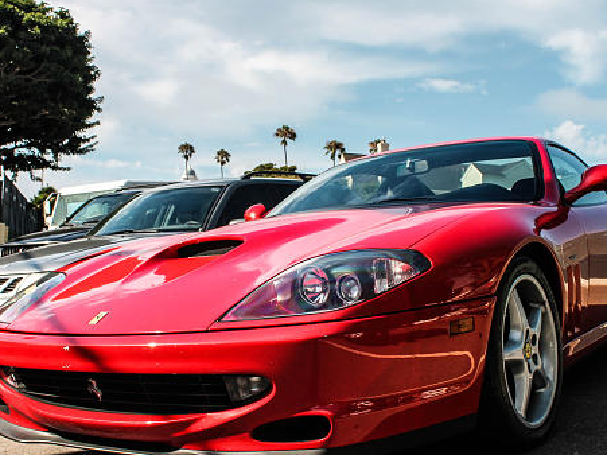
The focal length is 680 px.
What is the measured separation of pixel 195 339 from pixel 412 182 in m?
1.73

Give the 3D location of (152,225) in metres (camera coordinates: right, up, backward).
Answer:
(-1.27, 0.02, -5.78)

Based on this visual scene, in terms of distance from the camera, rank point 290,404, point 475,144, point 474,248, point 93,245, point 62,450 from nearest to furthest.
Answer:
point 290,404, point 474,248, point 62,450, point 475,144, point 93,245

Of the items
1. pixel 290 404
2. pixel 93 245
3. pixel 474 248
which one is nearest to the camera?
pixel 290 404

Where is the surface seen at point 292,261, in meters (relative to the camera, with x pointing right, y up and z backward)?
(-0.04, -0.11, -2.24)

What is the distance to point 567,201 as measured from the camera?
325 centimetres

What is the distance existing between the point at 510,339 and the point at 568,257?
2.08 ft

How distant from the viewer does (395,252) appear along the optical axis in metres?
2.16

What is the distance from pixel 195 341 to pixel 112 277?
82 centimetres

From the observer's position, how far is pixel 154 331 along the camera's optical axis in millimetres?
2107

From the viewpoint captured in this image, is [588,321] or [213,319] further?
[588,321]

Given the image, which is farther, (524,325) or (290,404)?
(524,325)

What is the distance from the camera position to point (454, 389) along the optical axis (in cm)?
218

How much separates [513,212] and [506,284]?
16.4 inches

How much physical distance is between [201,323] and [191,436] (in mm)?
330

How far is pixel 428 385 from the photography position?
6.91ft

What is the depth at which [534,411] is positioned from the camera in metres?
2.67

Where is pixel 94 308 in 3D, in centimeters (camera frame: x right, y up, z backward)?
(-73, -28, -238)

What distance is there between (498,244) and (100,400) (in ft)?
4.81

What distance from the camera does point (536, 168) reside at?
342 cm

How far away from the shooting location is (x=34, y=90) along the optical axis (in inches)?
1041

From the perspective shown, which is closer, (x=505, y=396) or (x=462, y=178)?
(x=505, y=396)

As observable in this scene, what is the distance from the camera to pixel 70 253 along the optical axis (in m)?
5.01
